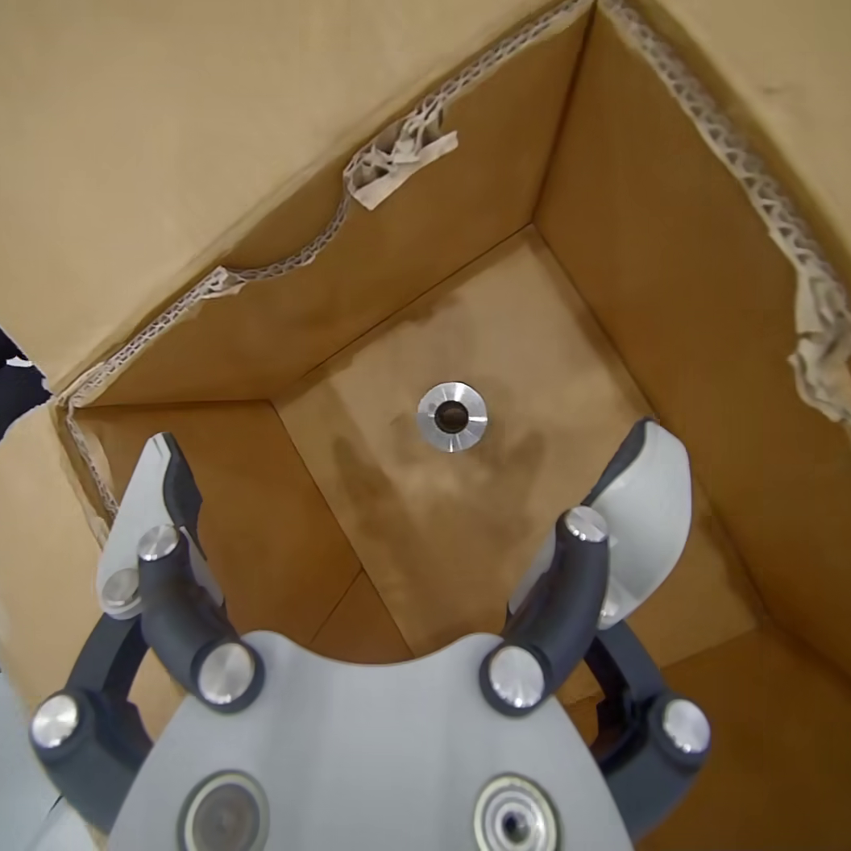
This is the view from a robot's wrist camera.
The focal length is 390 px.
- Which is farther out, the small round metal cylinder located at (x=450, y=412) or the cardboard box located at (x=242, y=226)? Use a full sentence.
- Of the pair the small round metal cylinder located at (x=450, y=412) and the cardboard box located at (x=242, y=226), the one farther out is the small round metal cylinder.
